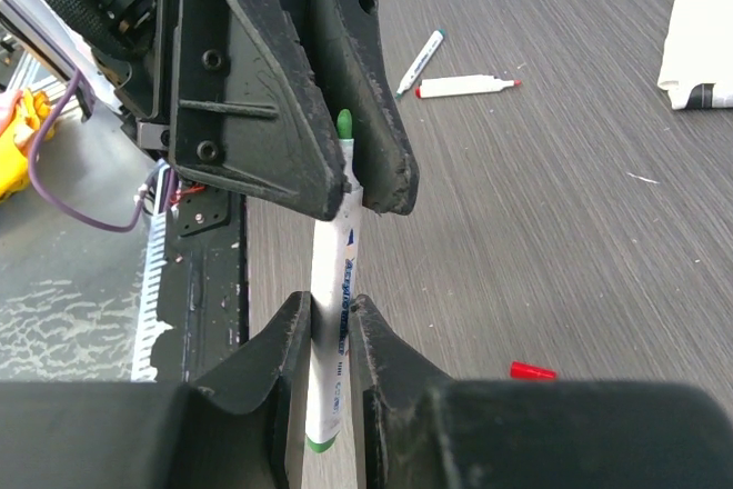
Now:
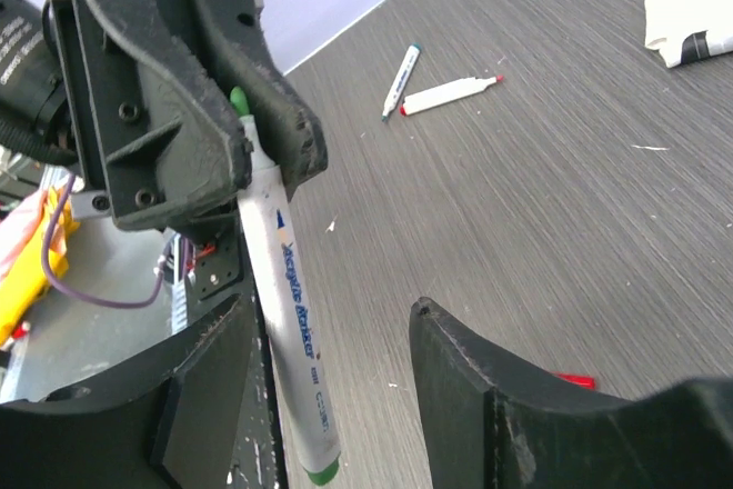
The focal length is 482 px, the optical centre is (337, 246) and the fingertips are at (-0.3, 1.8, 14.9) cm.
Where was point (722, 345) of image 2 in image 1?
[671, 362]
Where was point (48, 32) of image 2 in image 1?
out of view
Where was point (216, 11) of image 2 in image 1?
out of view
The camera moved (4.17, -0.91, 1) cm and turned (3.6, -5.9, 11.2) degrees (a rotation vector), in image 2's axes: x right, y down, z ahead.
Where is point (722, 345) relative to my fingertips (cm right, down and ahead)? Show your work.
Same point in image 1: (671, 362)
Lens distortion: small
With the camera's turn undone = (671, 362) rotated by (-3.6, 5.9, -11.2) degrees = (777, 326)
Parallax in x = 777 - 722 = 55 px
Pixels from centre = 777 - 337 = 440 px
Depth = (focal length × move right - pixels from centre × move ahead) / parallax = (482 × 4.17 - 440 × 1) / 55 = (2009.94 - 440) / 55 = 1569.94 / 55 = 28.5 cm
Right of the camera ≈ 23.1 cm
Down from the camera ≈ 5.9 cm
Offset = (right, down, depth) - fingertips = (23.1, 5.9, 28.5) - (-0.3, 1.8, 14.9) = (23.4, 4.1, 13.6) cm
If I closed now, would that point be between the fingertips? no
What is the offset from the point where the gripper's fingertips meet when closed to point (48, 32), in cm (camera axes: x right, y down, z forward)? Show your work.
Same point in image 1: out of view, so can't triangulate
Estimated depth ≈ 21.9 cm
Right of the camera ≈ -13.3 cm
Down from the camera ≈ -9.8 cm
Offset = (right, down, depth) - fingertips = (-13.3, -9.8, 21.9) - (-0.3, 1.8, 14.9) = (-13.0, -11.6, 7.0) cm
If I closed now, would that point be between the fingertips? no
